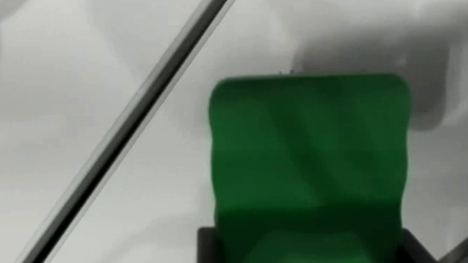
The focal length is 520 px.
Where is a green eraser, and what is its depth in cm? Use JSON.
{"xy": [308, 158], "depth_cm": 15.3}
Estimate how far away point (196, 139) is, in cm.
24.7
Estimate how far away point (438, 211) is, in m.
0.23
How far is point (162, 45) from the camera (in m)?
0.24
